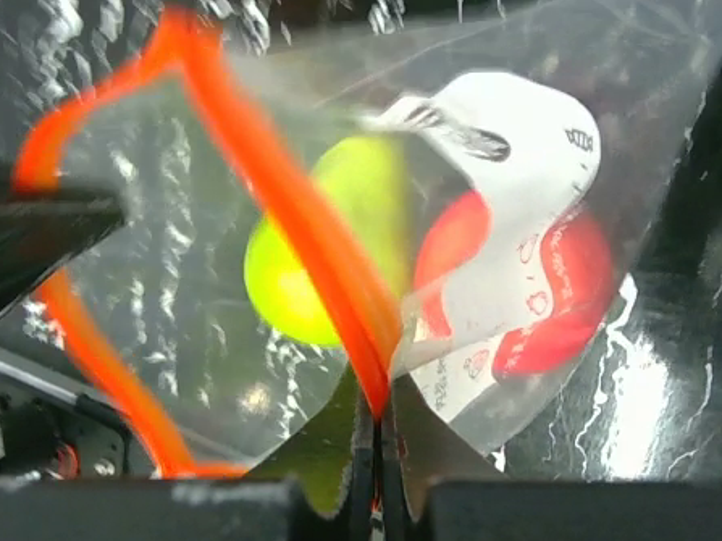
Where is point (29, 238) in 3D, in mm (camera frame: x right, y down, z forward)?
(-110, -11, 214)

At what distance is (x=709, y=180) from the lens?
1.097 ft

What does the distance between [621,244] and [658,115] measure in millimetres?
75

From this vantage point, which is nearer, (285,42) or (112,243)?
(285,42)

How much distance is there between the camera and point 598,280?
1.190 feet

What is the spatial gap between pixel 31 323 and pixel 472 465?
0.615 m

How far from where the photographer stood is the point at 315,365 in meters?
0.462

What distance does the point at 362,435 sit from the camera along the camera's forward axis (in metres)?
0.096

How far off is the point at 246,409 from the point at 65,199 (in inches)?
12.16

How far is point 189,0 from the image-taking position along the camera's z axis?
1.572 ft

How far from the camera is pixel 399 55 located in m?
0.417

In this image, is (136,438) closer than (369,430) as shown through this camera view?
No

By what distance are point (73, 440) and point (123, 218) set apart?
16.54 inches

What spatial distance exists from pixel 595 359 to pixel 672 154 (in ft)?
0.410

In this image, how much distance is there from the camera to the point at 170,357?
52.5cm

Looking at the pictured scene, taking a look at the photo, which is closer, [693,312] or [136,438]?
[693,312]

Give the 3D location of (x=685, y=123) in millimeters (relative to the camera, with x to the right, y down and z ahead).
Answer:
(177, -80, 339)

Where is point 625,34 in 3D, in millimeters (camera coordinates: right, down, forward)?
(150, -134, 355)

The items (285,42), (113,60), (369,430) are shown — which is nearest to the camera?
(369,430)

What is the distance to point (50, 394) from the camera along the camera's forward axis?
0.590m

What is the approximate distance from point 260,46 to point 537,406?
31.0 centimetres

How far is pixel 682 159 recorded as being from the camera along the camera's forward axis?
0.341m

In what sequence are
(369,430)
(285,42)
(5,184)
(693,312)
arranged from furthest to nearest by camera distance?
(285,42) → (693,312) → (5,184) → (369,430)
